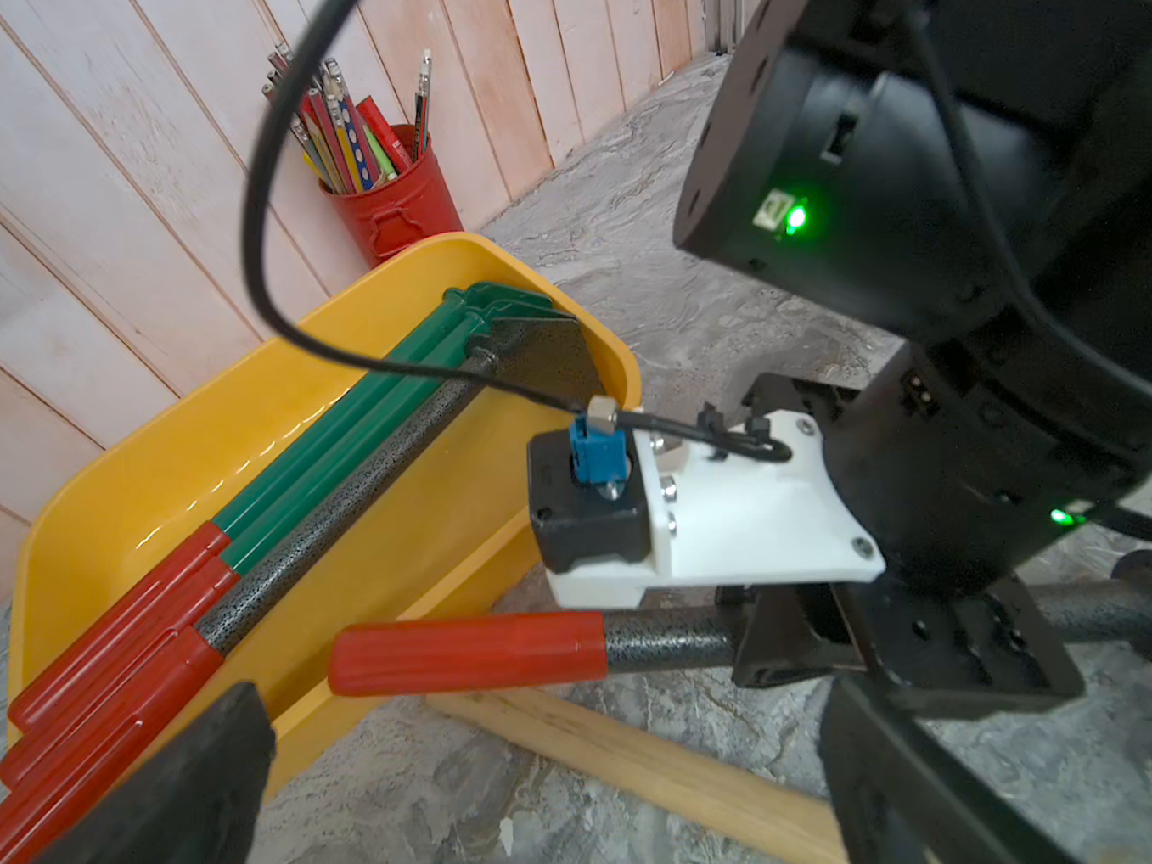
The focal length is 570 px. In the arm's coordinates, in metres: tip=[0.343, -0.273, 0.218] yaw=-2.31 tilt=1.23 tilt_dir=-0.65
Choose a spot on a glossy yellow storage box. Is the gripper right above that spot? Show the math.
Glossy yellow storage box: at (436, 552)
Spot straight below the gripper: (671, 843)
Error right in the image ≈ -0.121 m
Error up in the image ≈ 0.137 m
Image right, in the arm's axes = (cos(yaw), sin(yaw)) = (cos(-2.31), sin(-2.31)) = (-0.674, -0.739)
Image up, in the arm's axes = (-sin(yaw), cos(yaw)) = (0.739, -0.674)
Move = error right · image right + error up · image up = -0.121 · (-0.674, -0.739) + 0.137 · (0.739, -0.674) = (0.183, -0.003) m
Target = tip + move = (0.343, -0.273) + (0.183, -0.003) = (0.526, -0.276) m
Length of the move = √(0.183² + (-0.003)²) = 0.183 m
Lined up (within 0.02 m)? 0.183 ≥ 0.02, so no
